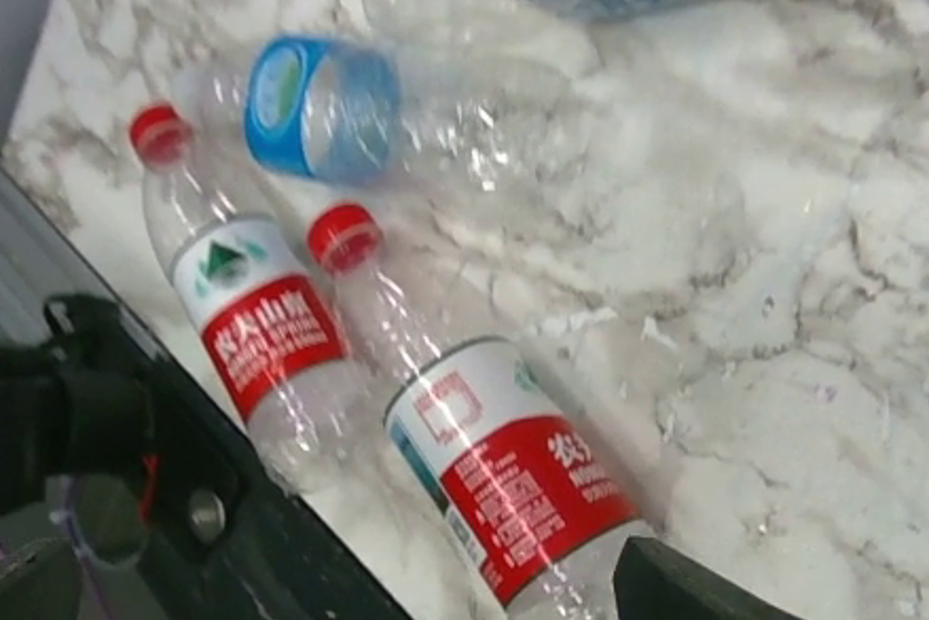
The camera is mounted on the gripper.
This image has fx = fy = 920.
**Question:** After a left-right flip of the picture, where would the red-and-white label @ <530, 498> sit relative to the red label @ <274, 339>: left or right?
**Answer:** Left.

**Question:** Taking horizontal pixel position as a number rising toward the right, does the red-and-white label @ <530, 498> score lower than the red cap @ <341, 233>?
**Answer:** No.

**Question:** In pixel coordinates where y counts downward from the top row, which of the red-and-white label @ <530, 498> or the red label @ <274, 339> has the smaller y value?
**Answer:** The red label.

